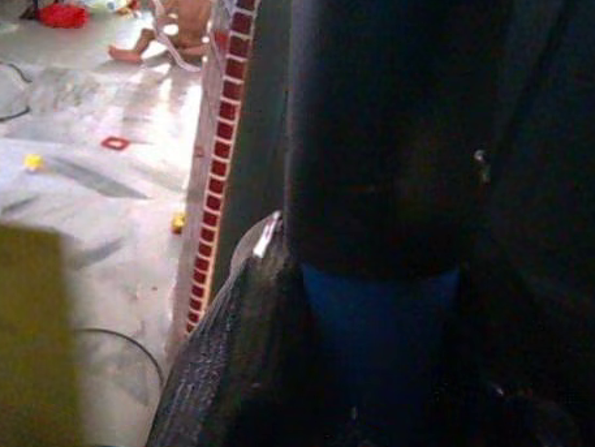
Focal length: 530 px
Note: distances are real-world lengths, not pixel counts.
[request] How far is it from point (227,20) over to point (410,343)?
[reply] approx. 453 mm
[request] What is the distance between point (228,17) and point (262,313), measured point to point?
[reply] approx. 443 mm
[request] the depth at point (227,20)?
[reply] approx. 466 mm
